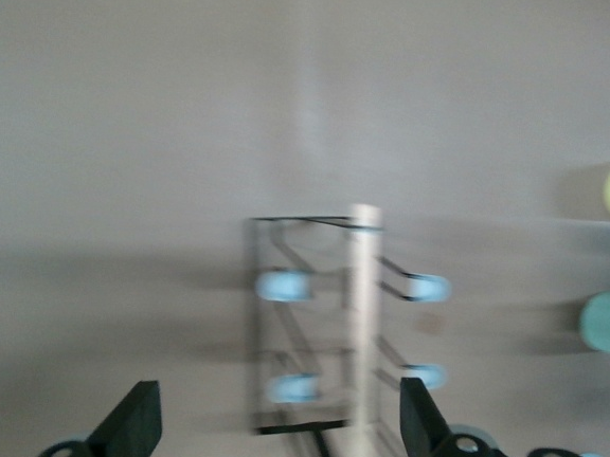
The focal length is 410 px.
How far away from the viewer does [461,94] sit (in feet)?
1.501

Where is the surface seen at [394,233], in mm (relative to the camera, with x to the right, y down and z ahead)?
(99, 5, 453)

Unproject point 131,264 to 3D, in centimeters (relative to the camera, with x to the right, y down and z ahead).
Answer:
(-17.3, 3.7, 40.9)

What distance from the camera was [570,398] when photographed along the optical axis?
504 mm

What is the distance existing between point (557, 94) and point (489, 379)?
347 millimetres

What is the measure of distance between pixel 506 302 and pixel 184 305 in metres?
0.368

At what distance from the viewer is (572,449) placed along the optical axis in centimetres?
50.8

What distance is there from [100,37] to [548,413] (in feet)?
2.148

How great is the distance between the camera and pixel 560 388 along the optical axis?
501 mm

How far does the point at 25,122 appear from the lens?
0.386 metres

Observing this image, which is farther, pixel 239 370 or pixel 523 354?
pixel 523 354

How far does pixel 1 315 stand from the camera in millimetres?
392

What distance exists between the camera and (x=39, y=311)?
39.7cm

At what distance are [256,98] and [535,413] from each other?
0.496 metres

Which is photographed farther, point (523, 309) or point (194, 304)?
point (523, 309)

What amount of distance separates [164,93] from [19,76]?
130 millimetres

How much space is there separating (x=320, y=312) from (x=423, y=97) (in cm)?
26.1

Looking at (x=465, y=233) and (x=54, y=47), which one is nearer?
(x=54, y=47)

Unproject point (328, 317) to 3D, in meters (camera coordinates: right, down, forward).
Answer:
(0.026, 0.097, 0.446)

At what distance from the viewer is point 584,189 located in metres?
0.491

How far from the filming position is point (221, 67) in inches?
16.27
